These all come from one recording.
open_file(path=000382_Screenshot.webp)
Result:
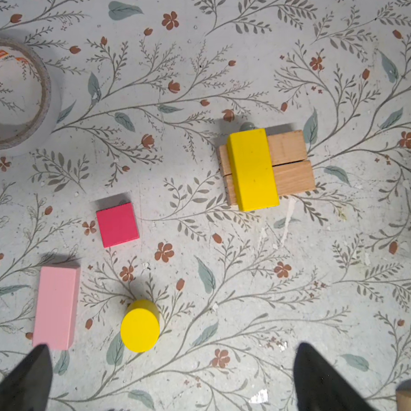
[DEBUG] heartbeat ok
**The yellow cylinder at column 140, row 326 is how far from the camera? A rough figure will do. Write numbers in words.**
Twenty-three centimetres

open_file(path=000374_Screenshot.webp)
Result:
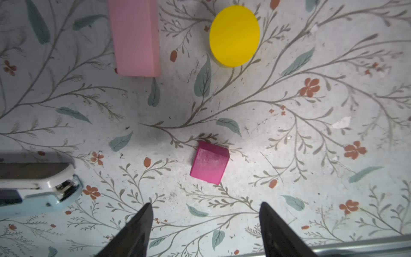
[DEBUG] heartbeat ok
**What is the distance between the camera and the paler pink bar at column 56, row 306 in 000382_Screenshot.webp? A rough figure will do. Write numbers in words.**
Twenty-five centimetres

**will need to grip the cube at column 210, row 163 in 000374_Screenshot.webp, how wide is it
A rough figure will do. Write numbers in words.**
Three centimetres

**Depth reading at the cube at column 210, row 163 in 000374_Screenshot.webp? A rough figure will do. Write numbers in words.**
Thirteen centimetres

